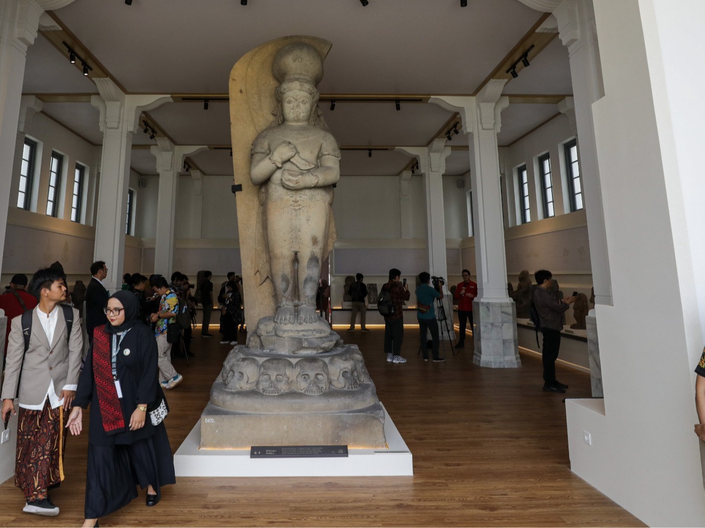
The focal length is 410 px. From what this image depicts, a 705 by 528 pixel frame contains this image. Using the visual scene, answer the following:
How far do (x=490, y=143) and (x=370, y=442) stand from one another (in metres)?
5.91

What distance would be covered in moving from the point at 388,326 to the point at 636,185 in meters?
5.26

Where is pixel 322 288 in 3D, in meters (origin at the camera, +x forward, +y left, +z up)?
(10.31, 0.79, -0.63)

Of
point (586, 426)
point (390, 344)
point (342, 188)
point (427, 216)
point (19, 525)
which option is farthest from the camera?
point (342, 188)

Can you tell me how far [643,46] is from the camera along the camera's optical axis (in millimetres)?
2205

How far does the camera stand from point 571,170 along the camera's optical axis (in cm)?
986

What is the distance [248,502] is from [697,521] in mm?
2214

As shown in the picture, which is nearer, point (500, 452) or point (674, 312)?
point (674, 312)

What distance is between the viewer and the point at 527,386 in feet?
17.8

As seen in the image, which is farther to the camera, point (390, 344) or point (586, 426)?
point (390, 344)

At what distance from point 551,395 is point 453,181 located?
1066 centimetres

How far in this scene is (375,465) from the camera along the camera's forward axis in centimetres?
273

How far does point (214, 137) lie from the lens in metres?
9.31

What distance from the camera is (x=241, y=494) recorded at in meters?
2.41

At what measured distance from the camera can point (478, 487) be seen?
8.58 feet

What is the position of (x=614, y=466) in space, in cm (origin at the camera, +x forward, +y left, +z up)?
(255, -152, -119)

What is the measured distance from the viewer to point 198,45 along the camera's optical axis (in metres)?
5.68

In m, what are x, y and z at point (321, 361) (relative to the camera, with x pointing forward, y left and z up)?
(3.02, 0.24, -0.72)

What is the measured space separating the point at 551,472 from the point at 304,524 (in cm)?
176

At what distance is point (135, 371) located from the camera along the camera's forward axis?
2.11m

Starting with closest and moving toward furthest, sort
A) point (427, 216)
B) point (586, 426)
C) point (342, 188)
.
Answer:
point (586, 426), point (427, 216), point (342, 188)

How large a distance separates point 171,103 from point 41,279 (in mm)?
6300
